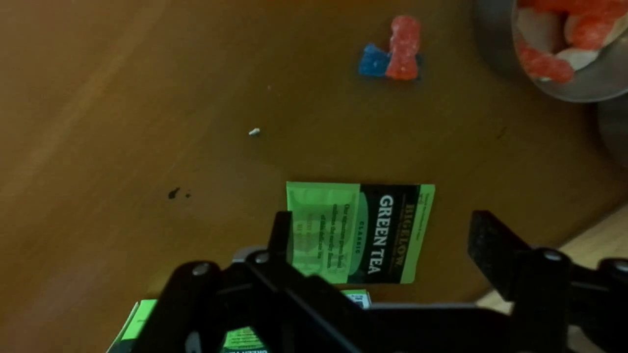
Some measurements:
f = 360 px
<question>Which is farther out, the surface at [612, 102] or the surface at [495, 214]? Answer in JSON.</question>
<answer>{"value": "surface at [495, 214]"}</answer>
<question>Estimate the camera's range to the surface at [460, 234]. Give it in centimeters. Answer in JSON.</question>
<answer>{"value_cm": 20.2}</answer>
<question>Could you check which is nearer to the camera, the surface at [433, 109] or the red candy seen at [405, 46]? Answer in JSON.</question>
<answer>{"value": "red candy seen at [405, 46]"}</answer>
